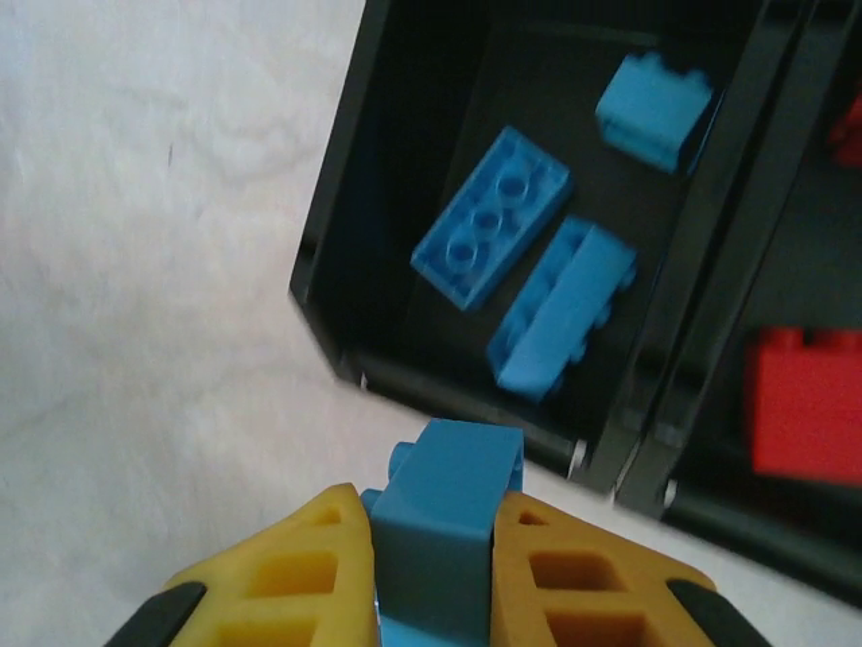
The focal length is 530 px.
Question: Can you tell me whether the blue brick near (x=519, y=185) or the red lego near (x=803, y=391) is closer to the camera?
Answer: The red lego.

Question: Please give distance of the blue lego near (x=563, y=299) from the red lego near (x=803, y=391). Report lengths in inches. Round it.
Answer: Approximately 3 in.

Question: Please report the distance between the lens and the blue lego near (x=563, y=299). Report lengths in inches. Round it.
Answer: Approximately 7 in.

